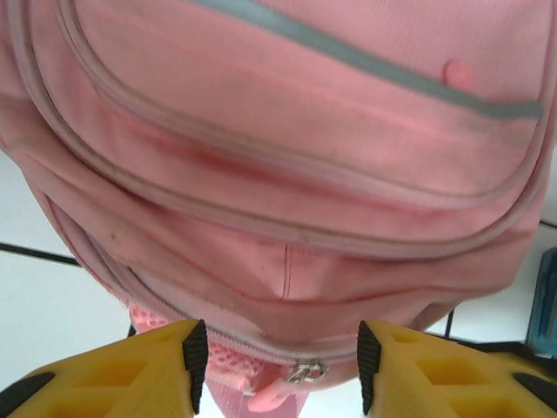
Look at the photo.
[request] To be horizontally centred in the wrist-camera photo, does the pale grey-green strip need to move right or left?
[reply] Left
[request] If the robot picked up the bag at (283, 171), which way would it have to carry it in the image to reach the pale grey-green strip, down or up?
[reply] Up
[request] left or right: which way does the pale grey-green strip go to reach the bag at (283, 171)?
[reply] Left
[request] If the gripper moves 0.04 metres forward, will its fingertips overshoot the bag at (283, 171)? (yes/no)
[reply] No
